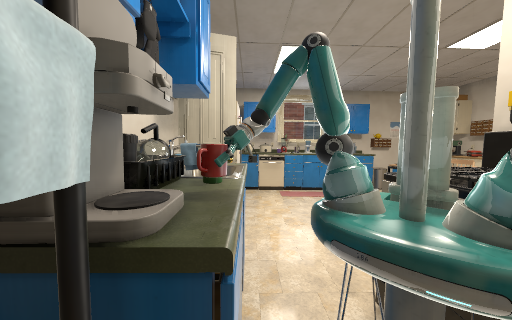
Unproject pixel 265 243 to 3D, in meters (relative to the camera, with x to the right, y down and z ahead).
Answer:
(0.104, 0.915, 2.206)

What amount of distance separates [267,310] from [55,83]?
1573 millimetres

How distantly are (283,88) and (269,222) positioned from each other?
242.6 cm

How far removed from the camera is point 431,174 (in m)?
0.595

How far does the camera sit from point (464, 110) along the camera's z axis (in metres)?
4.540

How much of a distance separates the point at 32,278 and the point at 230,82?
1.806m

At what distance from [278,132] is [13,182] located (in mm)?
5328

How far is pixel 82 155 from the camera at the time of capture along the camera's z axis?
15.9 centimetres

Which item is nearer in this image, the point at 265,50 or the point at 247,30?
the point at 247,30

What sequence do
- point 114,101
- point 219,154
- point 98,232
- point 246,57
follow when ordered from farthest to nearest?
point 246,57 → point 219,154 → point 114,101 → point 98,232

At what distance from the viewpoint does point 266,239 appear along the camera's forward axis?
90.59 inches

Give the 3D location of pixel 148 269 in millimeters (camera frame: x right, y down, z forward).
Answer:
(-159, 162, 298)

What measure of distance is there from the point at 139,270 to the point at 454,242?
0.541m

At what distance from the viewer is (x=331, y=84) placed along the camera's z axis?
593 millimetres

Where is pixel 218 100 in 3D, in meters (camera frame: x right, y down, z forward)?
(-0.345, -0.547, 1.853)

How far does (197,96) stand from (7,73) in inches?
61.14

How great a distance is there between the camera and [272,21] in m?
2.436

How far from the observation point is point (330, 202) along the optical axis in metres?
0.554

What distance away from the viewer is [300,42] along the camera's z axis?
2.916m

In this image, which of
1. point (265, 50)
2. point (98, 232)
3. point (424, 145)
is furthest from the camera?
point (265, 50)

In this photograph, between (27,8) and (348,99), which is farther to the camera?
(348,99)

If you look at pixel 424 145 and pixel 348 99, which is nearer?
pixel 424 145

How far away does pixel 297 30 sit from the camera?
2.616 m
